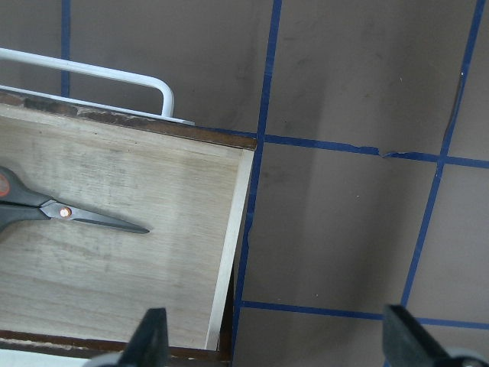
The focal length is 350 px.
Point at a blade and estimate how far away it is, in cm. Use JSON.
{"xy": [55, 209], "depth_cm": 33.4}
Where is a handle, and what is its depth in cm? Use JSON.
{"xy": [14, 193], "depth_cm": 32.8}
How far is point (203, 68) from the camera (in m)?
0.428
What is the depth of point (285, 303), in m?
0.509
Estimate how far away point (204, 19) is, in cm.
41.4
